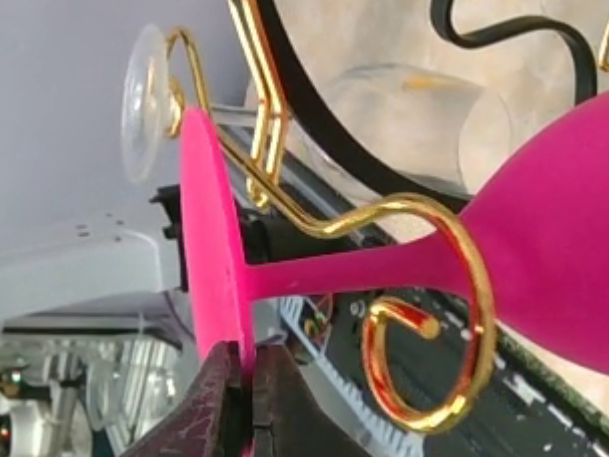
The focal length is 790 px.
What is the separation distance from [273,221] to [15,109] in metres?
0.353

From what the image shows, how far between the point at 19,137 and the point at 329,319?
1.383ft

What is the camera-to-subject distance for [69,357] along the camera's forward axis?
1.443 metres

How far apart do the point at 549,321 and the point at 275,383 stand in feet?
0.255

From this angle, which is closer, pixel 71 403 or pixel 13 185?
pixel 13 185

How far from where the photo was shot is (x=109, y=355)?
1144 millimetres

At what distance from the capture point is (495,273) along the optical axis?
16.7 cm

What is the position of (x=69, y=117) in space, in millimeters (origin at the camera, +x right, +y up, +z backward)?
(-264, 124, -870)

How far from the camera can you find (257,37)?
0.746ft

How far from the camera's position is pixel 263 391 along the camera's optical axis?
109 mm

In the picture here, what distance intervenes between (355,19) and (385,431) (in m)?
0.346

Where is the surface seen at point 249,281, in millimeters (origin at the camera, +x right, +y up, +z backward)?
(-11, -10, -151)

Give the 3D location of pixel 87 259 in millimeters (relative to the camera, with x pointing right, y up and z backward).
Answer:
(-164, -23, -584)

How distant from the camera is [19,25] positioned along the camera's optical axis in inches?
31.72

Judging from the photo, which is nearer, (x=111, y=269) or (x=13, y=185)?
(x=111, y=269)

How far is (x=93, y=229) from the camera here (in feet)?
1.984

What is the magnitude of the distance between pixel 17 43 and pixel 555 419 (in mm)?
646

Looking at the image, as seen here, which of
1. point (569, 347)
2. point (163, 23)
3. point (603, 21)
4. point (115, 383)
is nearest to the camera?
point (569, 347)

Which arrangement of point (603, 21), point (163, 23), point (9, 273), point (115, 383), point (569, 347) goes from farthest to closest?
point (115, 383) > point (163, 23) > point (9, 273) > point (603, 21) > point (569, 347)

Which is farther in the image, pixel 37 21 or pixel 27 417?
pixel 27 417

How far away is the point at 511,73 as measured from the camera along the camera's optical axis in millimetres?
511

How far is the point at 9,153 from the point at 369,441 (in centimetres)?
51.4

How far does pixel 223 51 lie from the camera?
914 millimetres
